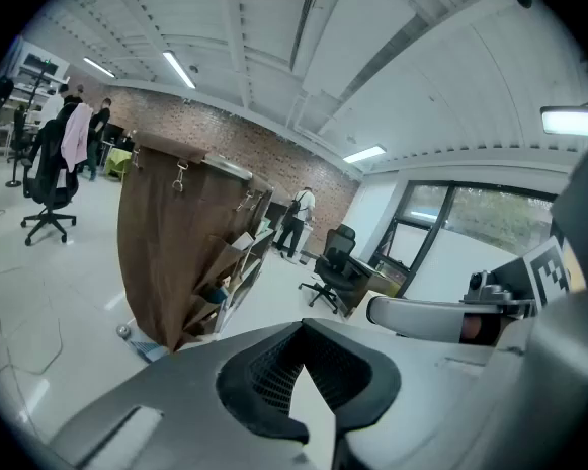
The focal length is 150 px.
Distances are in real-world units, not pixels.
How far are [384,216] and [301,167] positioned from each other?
212.2cm

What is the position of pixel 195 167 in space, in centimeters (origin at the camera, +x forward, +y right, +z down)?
(25.7, -19.3, -13.3)

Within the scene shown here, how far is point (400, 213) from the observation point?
8.716ft

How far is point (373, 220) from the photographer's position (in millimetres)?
2872

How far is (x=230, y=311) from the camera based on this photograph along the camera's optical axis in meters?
0.958

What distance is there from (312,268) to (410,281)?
6.117ft

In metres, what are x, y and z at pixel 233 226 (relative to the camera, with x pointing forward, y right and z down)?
(0.424, -0.176, -0.025)

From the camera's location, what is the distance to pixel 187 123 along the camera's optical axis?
2.841 m

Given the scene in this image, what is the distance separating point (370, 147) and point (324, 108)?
102.1cm

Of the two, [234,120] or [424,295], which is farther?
[234,120]

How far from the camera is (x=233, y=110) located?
2940 mm

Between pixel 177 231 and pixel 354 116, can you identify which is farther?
pixel 354 116

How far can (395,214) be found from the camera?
8.866 ft

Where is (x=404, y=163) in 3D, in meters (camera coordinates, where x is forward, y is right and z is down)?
(2.475, 2.172, -1.424)

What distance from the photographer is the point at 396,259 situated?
243.3cm

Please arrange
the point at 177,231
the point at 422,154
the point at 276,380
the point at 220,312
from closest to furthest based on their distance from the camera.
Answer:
the point at 276,380
the point at 177,231
the point at 220,312
the point at 422,154

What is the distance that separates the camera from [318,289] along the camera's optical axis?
2.129 metres

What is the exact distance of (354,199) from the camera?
12.315 feet

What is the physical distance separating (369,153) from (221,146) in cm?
318.9

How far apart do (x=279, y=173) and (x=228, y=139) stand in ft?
4.919

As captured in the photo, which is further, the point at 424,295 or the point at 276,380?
the point at 424,295

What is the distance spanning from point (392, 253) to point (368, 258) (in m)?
0.464

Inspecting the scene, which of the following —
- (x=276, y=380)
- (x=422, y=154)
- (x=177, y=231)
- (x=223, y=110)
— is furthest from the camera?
(x=223, y=110)
